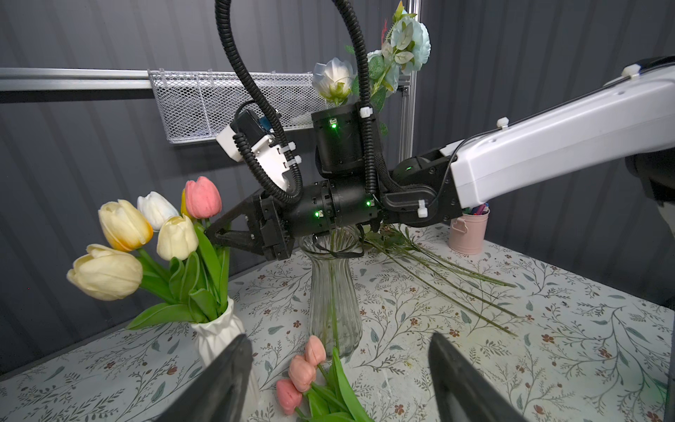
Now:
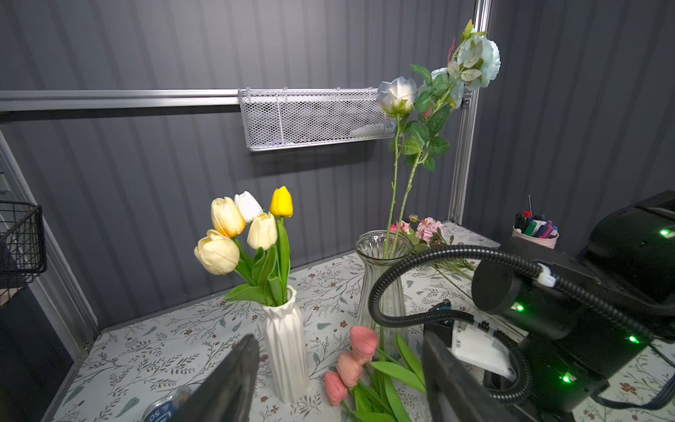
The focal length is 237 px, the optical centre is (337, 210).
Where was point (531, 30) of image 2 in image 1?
[457, 19]
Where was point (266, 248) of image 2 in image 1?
[183, 257]
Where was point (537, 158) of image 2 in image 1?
hidden
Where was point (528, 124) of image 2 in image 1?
[460, 110]
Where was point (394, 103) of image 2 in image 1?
[331, 87]
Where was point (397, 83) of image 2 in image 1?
[332, 65]
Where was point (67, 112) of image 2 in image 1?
out of view
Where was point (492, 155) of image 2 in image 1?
[432, 141]
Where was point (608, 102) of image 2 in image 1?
[522, 88]
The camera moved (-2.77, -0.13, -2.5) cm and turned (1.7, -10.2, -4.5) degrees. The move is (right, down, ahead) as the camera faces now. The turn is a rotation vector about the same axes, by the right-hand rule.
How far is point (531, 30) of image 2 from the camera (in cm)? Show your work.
Same point in image 1: (457, 19)
Lens distortion: small, but non-square pixels can throw off triangulation
Depth ≈ 66.1 cm
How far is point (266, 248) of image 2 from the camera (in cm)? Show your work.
Same point in image 1: (183, 257)
Lens distortion: small
With the camera's turn undone = (183, 257) rotated by (-1.7, 10.2, 4.5) degrees = (234, 250)
Shift in x = 234 - 266 = -32 px
Pixels from centre = 234 - 337 = -103 px
Depth = (focal length * move right - pixels from centre * move ahead) / shift = (237 * (-2.77) - (-103) * (-2.5)) / (-32) = (-656.49 - 257.5) / (-32) = -913.99 / (-32) = 28.6 cm
